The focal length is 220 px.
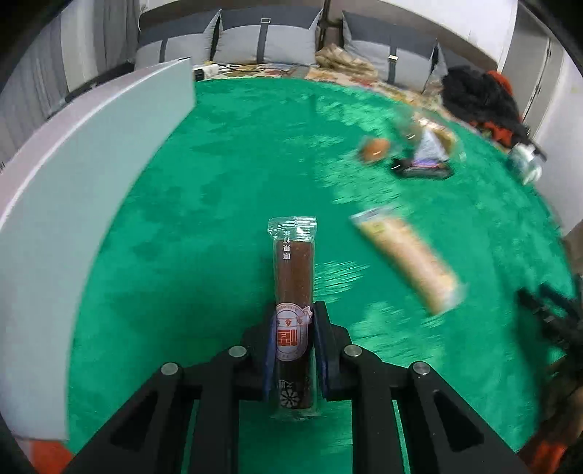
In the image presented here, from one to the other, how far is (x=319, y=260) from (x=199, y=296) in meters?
0.09

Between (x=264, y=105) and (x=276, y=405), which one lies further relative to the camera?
(x=264, y=105)

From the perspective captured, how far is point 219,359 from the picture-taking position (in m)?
0.07

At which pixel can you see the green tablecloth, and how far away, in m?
(226, 175), 0.204 m

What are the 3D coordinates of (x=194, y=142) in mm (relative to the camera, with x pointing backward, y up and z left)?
(-238, 134, 125)

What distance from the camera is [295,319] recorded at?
10.4 cm

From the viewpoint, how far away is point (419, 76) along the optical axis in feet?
2.73

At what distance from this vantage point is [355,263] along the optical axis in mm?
160

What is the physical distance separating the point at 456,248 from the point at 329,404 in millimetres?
180

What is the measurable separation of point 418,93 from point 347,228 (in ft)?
4.34

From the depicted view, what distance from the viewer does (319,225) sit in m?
0.18

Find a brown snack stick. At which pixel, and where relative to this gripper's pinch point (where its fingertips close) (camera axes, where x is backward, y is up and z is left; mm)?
[294,276], offset (21, 22, 0)

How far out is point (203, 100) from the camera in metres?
0.33

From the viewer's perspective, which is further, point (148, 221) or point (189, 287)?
point (148, 221)

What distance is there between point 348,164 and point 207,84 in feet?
1.42

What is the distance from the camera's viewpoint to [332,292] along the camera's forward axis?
0.15 meters

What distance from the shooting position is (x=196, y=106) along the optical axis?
31.2 cm

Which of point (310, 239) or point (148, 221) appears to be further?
point (148, 221)

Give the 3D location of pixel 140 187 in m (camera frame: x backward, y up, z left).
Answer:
(-0.188, 0.065, 0.160)
